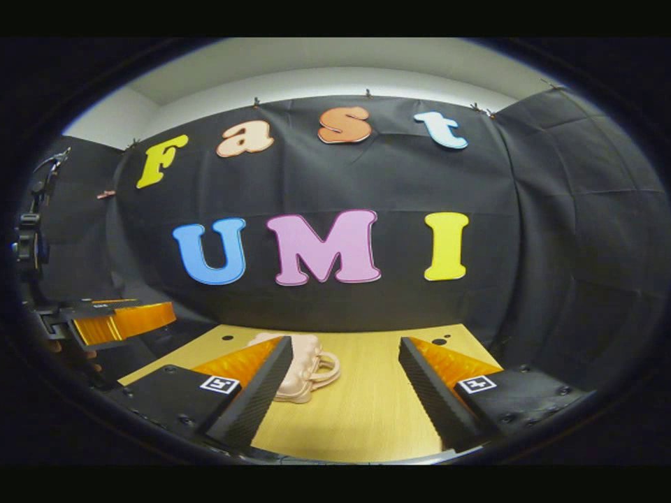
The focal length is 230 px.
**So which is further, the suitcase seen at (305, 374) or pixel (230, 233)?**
pixel (230, 233)

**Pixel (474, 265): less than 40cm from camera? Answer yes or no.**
no

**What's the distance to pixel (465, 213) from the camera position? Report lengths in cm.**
approximately 70.6cm

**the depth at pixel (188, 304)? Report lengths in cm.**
approximately 80.5cm

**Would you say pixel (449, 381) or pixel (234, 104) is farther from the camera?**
pixel (234, 104)

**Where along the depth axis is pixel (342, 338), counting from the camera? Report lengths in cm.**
approximately 81.6cm

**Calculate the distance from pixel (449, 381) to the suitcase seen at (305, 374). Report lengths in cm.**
approximately 47.6cm

